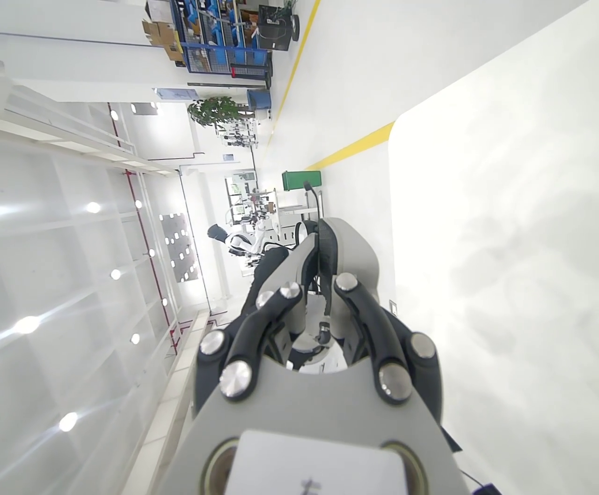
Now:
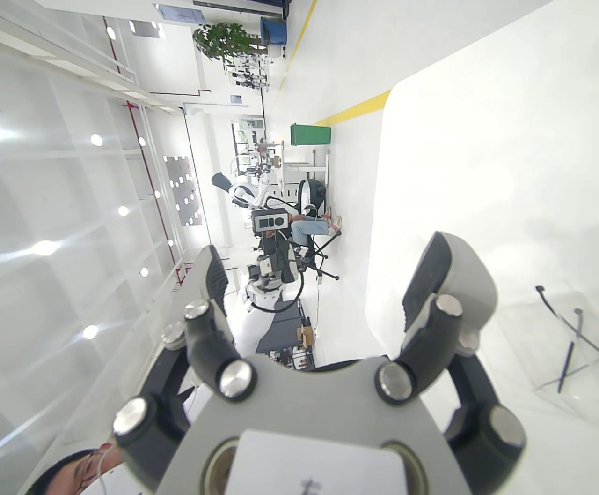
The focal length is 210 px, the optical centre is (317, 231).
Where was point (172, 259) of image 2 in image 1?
[166, 320]
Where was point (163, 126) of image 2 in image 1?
[159, 188]
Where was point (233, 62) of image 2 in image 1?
[224, 127]
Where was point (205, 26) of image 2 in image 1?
[198, 101]
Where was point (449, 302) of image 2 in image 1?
moved
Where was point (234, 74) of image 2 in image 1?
[225, 137]
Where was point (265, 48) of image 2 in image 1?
[252, 113]
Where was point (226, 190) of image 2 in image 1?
[222, 241]
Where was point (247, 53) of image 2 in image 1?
[237, 119]
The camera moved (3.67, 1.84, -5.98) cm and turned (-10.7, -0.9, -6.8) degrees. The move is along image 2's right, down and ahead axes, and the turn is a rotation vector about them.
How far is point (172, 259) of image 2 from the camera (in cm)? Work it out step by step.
Match in image 1: (166, 320)
Lens distortion: small
Without the rotation = (166, 320) rotated by (10.7, 0.9, 6.8) degrees = (172, 259)
Shift in x = 172 - 172 = 0 px, too small to triangulate
Depth ≈ 705.6 cm
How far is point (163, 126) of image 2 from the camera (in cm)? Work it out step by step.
Match in image 1: (159, 188)
Lens distortion: small
Without the rotation = (159, 188) rotated by (10.7, 0.9, 6.8) degrees = (163, 126)
Shift in x = 163 - 163 = 0 px, too small to triangulate
Depth ≈ 618.3 cm
